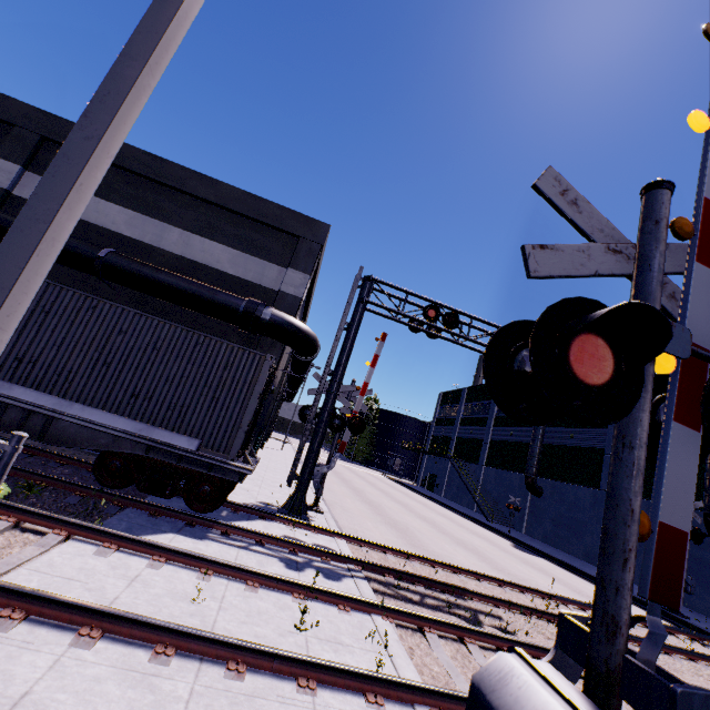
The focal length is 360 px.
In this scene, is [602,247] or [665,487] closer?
[665,487]

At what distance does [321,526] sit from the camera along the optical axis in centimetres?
1042

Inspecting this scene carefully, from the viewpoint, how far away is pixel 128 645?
12.2 ft

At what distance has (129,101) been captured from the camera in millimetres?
2354

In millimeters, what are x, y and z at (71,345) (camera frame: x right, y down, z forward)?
(-6425, -214, 8047)

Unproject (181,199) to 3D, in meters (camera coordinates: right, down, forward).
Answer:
(-6.87, -6.17, 14.05)

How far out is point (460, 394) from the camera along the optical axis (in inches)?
2002

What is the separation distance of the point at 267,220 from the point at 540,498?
30515 mm

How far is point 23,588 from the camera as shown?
3.74 m

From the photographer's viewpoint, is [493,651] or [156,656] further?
[493,651]

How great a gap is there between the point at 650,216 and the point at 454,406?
5132 centimetres

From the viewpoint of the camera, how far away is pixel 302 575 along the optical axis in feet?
22.8

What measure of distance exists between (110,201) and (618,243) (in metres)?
16.4

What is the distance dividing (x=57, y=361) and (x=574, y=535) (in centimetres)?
3173

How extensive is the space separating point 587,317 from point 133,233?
51.3 ft

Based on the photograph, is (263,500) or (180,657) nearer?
(180,657)

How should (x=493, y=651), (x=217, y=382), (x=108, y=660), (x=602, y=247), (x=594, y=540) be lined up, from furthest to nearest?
(x=594, y=540), (x=217, y=382), (x=493, y=651), (x=108, y=660), (x=602, y=247)

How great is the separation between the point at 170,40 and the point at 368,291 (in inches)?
436

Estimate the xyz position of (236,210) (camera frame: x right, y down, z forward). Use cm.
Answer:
(-471, -577, 1416)

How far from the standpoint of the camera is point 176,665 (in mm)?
3670

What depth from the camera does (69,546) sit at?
209 inches

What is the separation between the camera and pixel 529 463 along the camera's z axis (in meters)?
30.6

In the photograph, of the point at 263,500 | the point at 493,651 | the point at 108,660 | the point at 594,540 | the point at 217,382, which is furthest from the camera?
the point at 594,540
